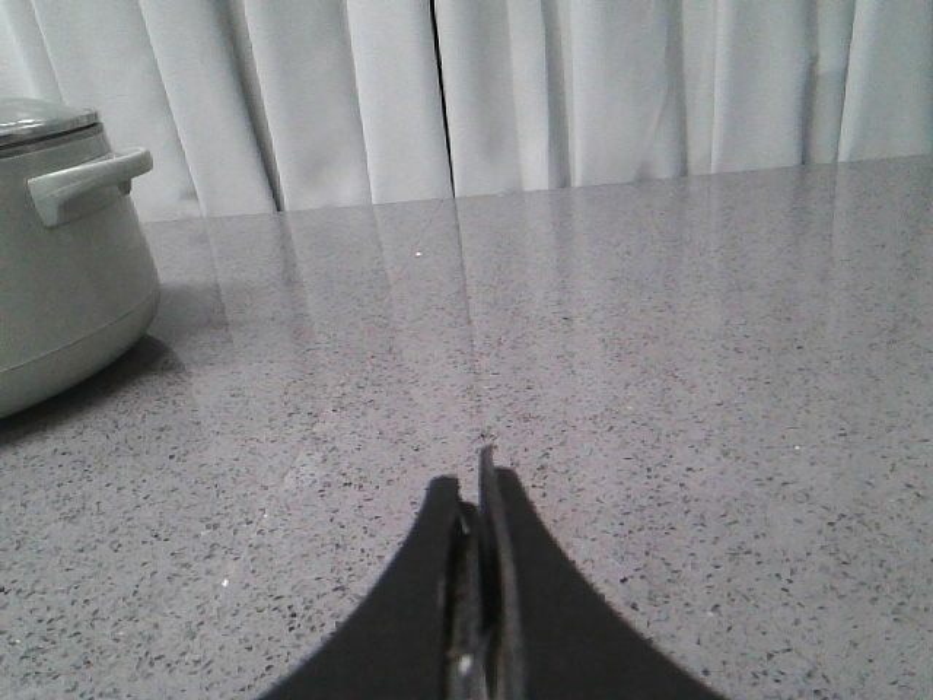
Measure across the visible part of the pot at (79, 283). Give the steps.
Physical size ≈ 14.8 cm
Opposite edges: (79, 110), (79, 379)
Size in pixels = 379 - 110 = 269 px
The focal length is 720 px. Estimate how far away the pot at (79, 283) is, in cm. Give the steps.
Distance from the camera = focal length * physical size / size in pixels = 720 * 14.8 / 269 = 39.6 cm
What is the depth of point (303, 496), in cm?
29.3
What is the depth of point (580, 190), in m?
0.737
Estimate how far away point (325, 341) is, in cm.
44.0
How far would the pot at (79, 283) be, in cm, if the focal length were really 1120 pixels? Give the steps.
Distance from the camera = focal length * physical size / size in pixels = 1120 * 14.8 / 269 = 61.6 cm
